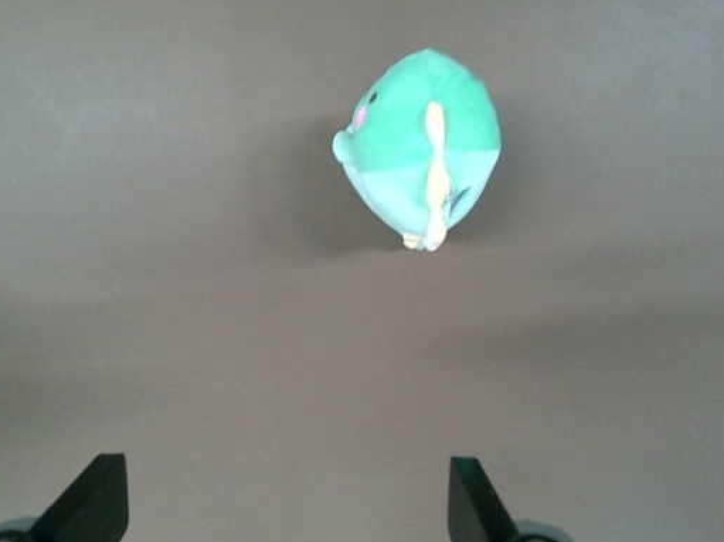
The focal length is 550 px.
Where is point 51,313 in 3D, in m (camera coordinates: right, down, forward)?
(-0.330, 0.045, 0.562)

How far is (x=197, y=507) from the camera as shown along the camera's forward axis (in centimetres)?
61.1

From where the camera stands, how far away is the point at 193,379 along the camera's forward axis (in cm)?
57.9

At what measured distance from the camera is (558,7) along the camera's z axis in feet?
1.669

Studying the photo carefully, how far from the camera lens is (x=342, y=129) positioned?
52.8 centimetres

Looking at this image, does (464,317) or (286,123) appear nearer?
(286,123)

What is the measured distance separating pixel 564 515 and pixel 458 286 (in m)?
0.291

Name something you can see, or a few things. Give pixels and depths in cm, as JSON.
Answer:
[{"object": "plush toy", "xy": [422, 149], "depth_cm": 35.7}]

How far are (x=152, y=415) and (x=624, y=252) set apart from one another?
1.709ft

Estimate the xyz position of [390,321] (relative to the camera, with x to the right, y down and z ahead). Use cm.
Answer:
(2.8, 5.2, 56.8)

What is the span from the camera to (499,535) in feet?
0.379

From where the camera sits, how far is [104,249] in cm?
54.9

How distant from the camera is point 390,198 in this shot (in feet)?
1.262

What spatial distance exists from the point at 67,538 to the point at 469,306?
0.485 metres

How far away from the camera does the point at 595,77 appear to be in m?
0.522

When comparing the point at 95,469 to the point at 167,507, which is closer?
the point at 95,469

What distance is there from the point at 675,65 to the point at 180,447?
62.9cm
